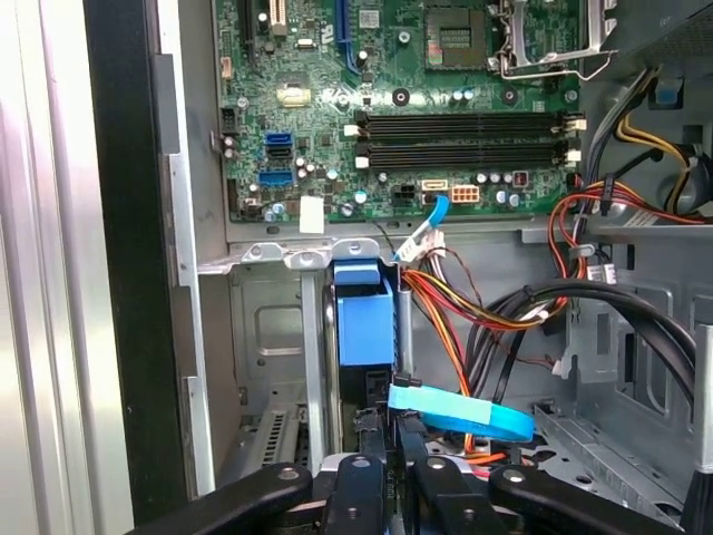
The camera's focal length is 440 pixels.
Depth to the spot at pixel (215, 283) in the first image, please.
28.0 cm.
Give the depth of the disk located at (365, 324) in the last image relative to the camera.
17.0 cm.
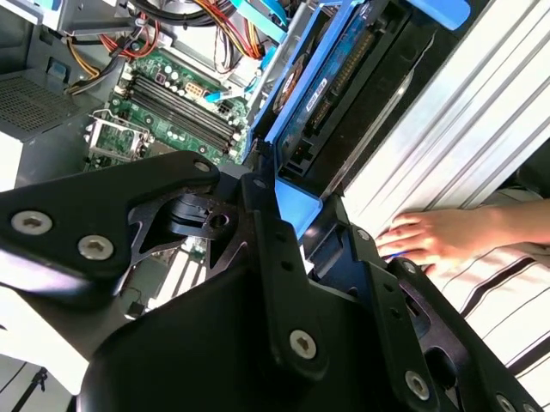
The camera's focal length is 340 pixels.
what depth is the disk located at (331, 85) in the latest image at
13.2 cm.
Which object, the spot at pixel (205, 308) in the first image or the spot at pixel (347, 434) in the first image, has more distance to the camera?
The spot at pixel (205, 308) in the first image.
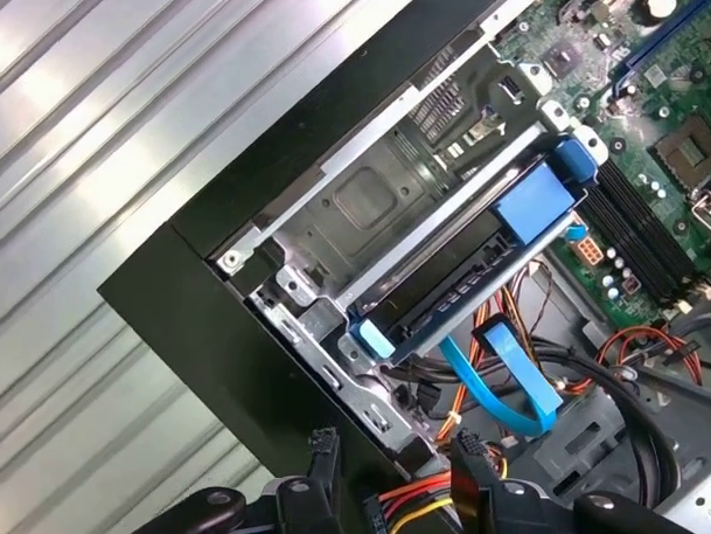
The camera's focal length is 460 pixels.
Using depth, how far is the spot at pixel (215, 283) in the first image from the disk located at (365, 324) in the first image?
14.5 cm.
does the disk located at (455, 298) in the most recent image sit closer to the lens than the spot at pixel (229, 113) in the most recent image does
Yes.
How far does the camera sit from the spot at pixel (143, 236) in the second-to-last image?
9.5 cm.
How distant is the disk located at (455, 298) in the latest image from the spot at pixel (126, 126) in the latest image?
26.5 cm.
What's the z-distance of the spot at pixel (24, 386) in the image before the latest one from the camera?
125.8 cm.
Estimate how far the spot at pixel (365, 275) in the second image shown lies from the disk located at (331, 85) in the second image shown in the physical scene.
7.5 cm.
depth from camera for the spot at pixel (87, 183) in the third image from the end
31.1 cm.
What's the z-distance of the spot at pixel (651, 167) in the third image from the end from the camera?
33.0 cm.
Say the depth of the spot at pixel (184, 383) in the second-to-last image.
5.5 cm.
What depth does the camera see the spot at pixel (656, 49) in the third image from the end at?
26.7 cm.
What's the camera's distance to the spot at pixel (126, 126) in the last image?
32.3 cm.
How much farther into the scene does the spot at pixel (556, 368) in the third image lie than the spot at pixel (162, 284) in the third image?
17.3 cm.
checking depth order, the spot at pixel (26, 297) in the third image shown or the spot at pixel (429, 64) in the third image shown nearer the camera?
The spot at pixel (429, 64) in the third image shown.
